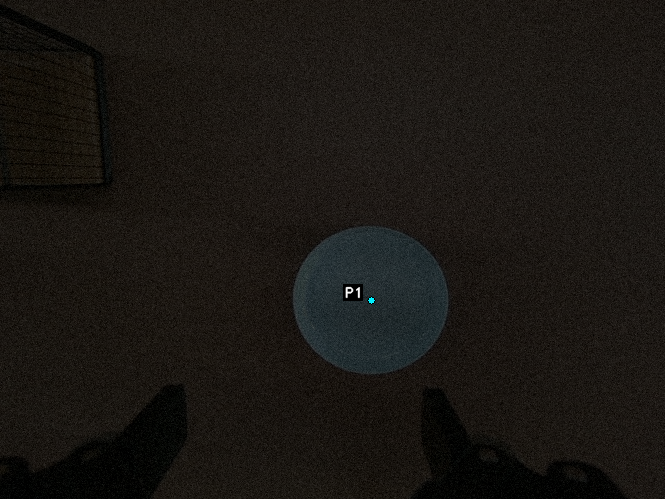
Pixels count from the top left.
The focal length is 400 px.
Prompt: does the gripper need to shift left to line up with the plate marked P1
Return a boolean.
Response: false

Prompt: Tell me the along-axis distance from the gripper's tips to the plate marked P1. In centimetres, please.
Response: ~32.9 centimetres

